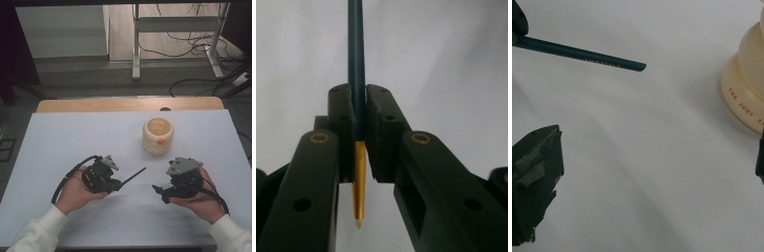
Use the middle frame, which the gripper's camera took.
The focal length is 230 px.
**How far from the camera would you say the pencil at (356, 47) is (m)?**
0.094 m.

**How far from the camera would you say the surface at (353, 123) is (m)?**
0.078 m.

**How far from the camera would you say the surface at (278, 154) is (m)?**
0.138 m.

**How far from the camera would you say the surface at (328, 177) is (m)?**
0.059 m.

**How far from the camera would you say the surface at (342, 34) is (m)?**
0.168 m.

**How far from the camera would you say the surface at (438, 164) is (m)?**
0.068 m.

